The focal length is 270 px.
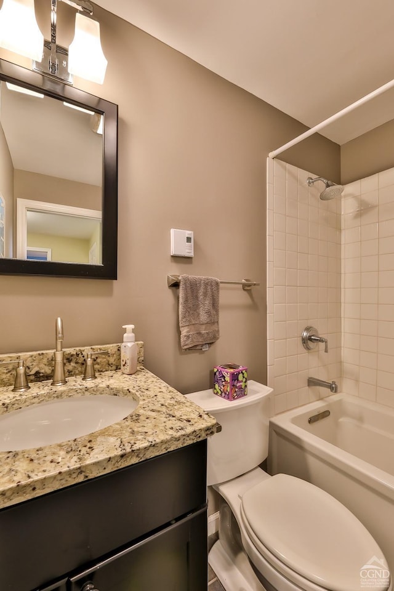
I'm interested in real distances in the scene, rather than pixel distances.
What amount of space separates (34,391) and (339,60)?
6.41 ft

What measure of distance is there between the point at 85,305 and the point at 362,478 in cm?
132

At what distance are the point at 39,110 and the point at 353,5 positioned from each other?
4.23 ft

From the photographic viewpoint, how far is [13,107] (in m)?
0.90

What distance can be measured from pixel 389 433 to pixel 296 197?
1559mm

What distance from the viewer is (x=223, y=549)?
1.26 m

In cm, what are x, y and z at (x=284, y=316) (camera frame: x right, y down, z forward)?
(54, 13, 164)

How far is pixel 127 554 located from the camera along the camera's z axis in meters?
0.55

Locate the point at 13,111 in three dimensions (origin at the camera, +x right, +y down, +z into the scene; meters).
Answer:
(-0.62, -0.62, 0.90)

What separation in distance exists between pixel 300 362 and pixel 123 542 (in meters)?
1.42

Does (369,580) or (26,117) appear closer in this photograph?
(369,580)

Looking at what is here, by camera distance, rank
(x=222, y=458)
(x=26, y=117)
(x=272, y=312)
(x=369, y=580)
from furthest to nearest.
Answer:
(x=272, y=312), (x=222, y=458), (x=26, y=117), (x=369, y=580)

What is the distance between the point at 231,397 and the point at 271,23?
1612 mm

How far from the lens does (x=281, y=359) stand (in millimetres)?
1617

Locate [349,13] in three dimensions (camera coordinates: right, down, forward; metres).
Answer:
(0.62, -1.16, 1.09)

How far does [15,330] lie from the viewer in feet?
2.97

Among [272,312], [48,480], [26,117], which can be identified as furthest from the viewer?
[272,312]

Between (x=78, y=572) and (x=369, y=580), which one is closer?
(x=78, y=572)

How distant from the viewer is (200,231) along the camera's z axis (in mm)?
1319

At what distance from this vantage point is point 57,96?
3.13 feet

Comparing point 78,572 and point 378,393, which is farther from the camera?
point 378,393

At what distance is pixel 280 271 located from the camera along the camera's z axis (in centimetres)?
162

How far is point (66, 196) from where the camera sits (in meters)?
0.98
